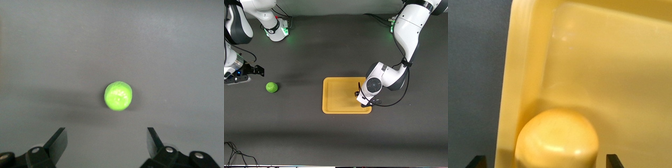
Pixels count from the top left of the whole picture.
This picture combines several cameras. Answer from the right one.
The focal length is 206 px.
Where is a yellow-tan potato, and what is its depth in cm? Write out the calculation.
Position in the image: (557, 165)
Endpoints: (516, 162), (595, 162)
Size in the image = 595 − 516 = 79 px
Physical size ≈ 5.8 cm
Depth = focal length × physical size / size in the image = 206 × 5.8 / 79 = 15.1 cm
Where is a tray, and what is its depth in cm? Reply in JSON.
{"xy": [514, 67], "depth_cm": 14.2}
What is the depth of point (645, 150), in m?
0.184
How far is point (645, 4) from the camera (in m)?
0.139
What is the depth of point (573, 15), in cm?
15.2
